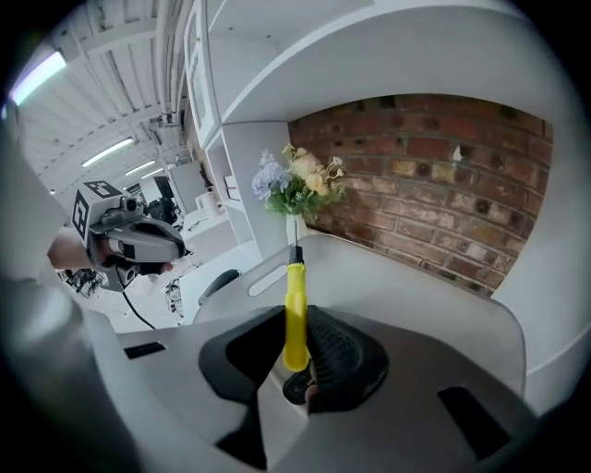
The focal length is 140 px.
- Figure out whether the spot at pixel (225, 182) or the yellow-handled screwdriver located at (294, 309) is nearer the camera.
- the yellow-handled screwdriver located at (294, 309)
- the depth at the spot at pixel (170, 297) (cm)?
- roughly 129.0 centimeters
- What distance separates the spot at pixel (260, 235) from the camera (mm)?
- roughly 474 millimeters
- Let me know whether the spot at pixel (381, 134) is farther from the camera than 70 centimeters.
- no
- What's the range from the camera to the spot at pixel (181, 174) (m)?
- roughly 1.784 meters
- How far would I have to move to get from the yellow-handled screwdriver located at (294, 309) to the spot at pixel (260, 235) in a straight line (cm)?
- roughly 39.2 centimeters
